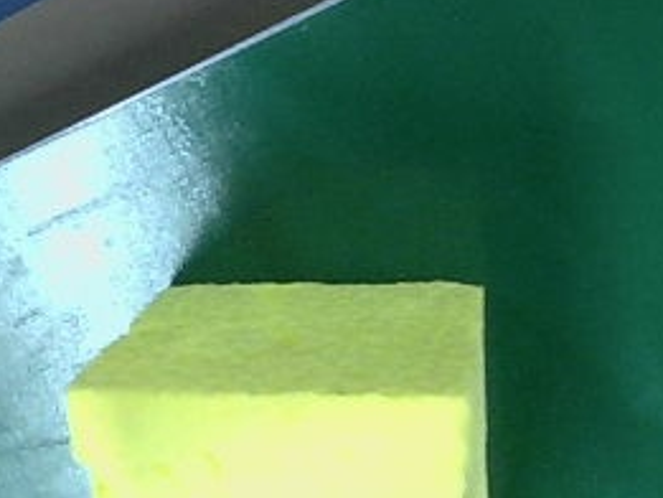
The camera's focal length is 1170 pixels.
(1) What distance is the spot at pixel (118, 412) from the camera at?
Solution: 6.6 inches
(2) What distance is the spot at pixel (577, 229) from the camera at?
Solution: 8.3 inches
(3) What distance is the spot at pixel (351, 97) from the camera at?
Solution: 8.3 inches
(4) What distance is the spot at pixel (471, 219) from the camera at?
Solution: 8.4 inches
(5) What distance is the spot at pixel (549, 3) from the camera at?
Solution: 8.0 inches
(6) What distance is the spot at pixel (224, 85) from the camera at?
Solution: 8.4 inches
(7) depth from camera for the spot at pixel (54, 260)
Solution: 9.0 inches
